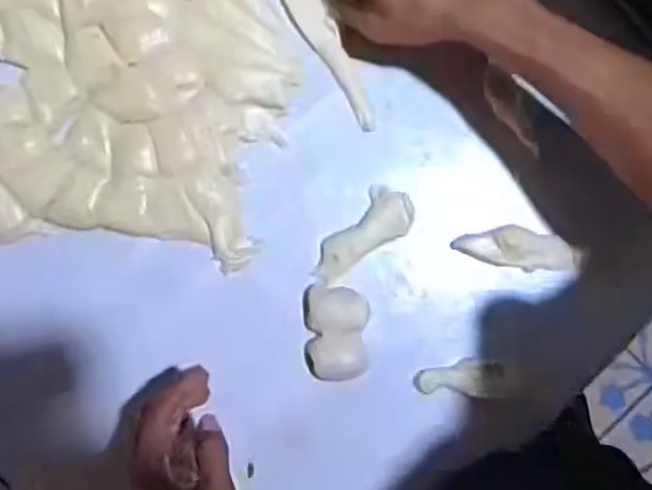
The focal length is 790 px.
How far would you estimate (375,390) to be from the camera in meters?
0.583

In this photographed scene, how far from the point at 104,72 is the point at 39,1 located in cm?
6.9

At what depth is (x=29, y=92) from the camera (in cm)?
58.0

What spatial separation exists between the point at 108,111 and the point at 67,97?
0.032m

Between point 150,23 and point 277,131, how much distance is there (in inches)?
4.79

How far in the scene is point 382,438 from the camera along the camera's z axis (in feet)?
1.890

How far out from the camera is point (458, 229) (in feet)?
1.991

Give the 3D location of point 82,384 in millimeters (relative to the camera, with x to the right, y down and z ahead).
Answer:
(-187, 107, 602)

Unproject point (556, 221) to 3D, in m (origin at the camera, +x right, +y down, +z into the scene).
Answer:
(0.177, -0.018, 0.609)

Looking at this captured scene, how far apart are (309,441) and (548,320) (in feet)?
0.663

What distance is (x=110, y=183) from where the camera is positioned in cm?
58.1

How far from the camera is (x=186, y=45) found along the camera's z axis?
1.923 feet

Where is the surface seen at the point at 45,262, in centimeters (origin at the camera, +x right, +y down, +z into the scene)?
(-21.2, 1.3, 59.4)

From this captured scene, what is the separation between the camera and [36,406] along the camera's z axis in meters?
0.595

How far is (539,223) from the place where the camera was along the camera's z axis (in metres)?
0.610

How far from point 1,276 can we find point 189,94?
196 millimetres

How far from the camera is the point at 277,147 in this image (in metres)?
0.595

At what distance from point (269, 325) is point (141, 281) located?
4.09 inches
